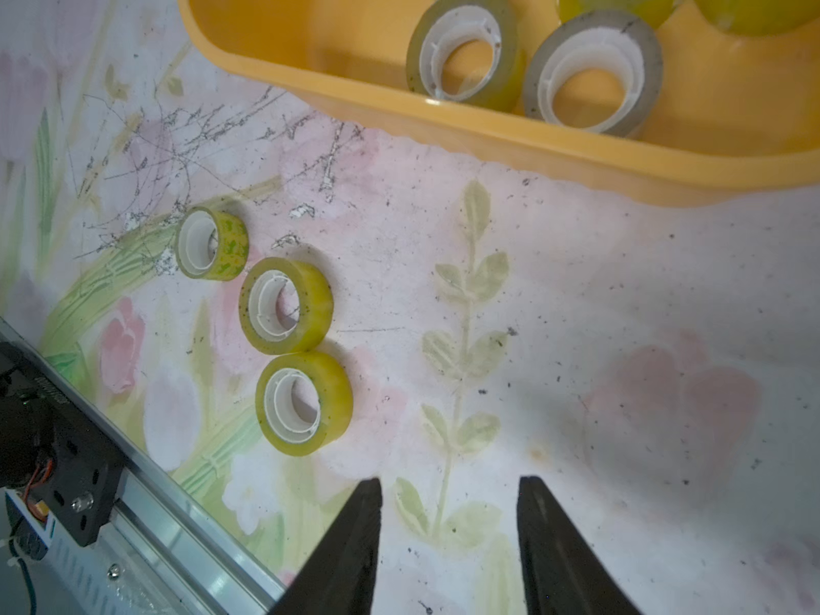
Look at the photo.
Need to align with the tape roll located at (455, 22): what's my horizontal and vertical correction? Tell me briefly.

Go 0.3 cm to the right and 12.2 cm up.

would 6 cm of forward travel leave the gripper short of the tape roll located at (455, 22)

yes

